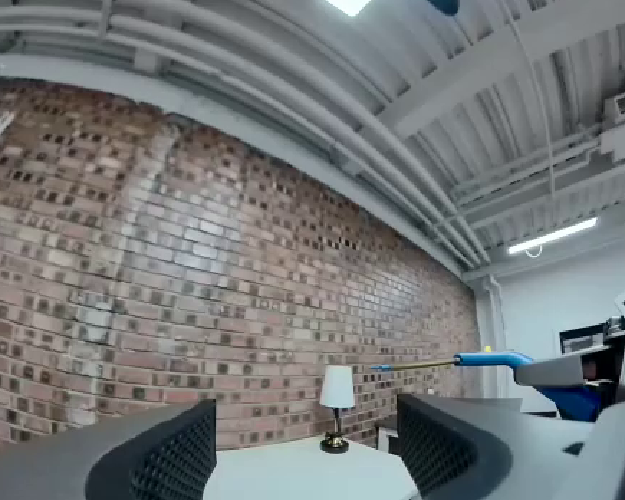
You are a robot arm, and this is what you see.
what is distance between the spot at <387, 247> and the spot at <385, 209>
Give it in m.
They're about 0.478 metres apart.
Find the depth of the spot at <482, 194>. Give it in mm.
Roughly 2201 millimetres.
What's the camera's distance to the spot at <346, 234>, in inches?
Maybe 62.9 inches.
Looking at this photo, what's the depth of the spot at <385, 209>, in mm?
Somewhere near 2170 millimetres.
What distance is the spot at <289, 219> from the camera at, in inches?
Roughly 51.4 inches from the viewpoint.
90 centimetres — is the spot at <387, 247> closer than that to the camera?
no
